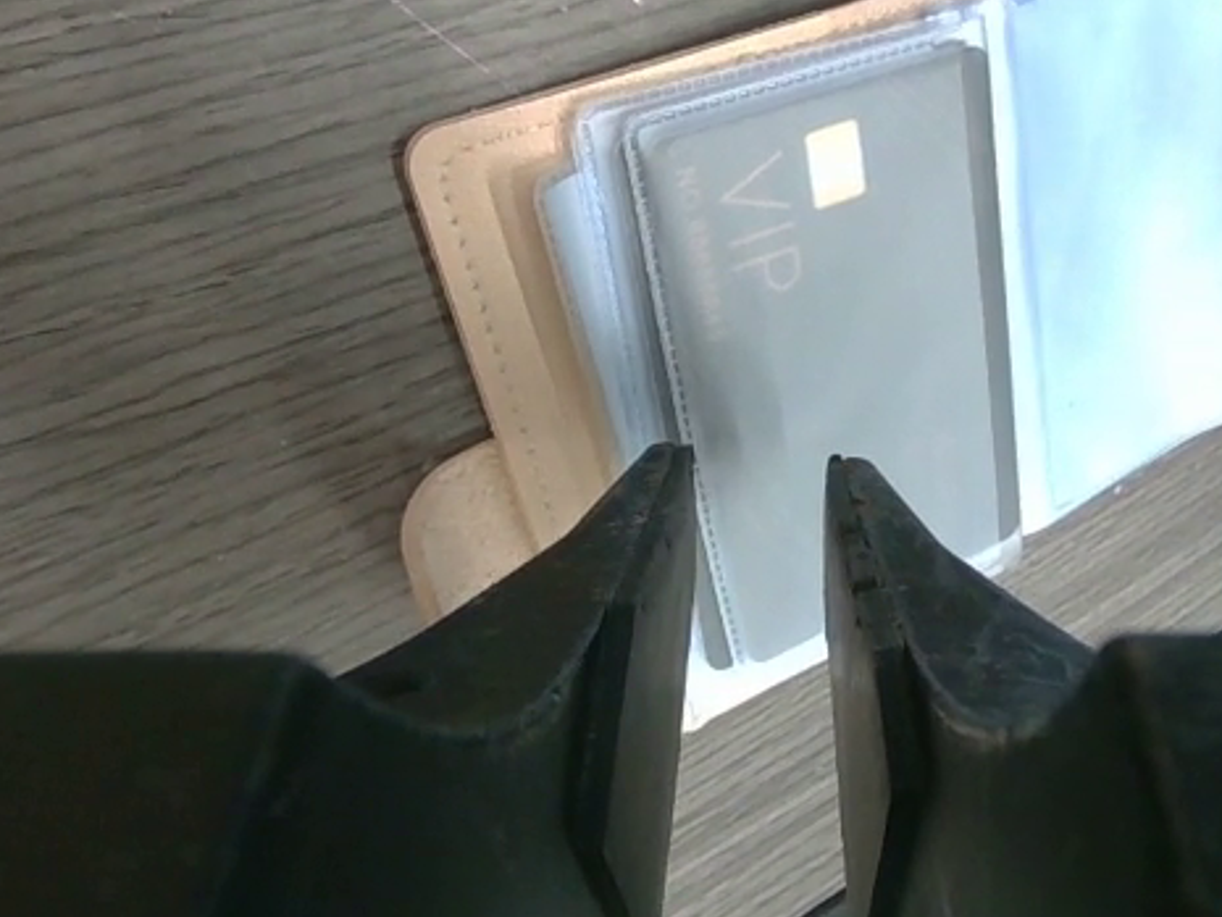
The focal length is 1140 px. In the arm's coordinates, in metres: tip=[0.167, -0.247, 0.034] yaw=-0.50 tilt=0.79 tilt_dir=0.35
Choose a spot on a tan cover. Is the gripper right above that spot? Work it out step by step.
Tan cover: at (482, 158)
Going straight down, the gripper lands at: (707, 445)
Offset right in the picture ≈ -0.027 m
Offset up in the picture ≈ 0.042 m
Picture right, in the arm's axes = (cos(yaw), sin(yaw)) = (cos(-0.50), sin(-0.50)) = (0.878, -0.479)
Picture up, in the arm's axes = (-sin(yaw), cos(yaw)) = (0.479, 0.878)
Move = offset right × picture right + offset up × picture up = -0.027 × (0.878, -0.479) + 0.042 × (0.479, 0.878) = (-0.004, 0.050) m
Target = tip + move = (0.167, -0.247) + (-0.004, 0.050) = (0.163, -0.197) m
Length of the move = √((-0.004)² + 0.050²) = 0.050 m
Lined up (within 0.02 m)? 0.050 ≥ 0.02, so no
